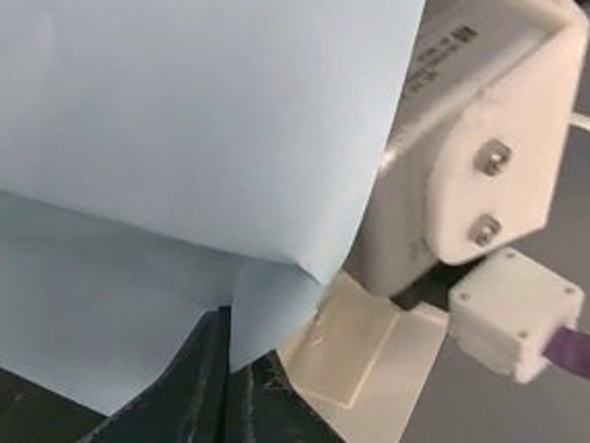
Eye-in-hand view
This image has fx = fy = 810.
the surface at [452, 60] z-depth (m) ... 0.124
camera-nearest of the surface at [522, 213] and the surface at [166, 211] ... surface at [166, 211]
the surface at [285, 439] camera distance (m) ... 0.088
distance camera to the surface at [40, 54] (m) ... 0.122
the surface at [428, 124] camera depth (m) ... 0.119
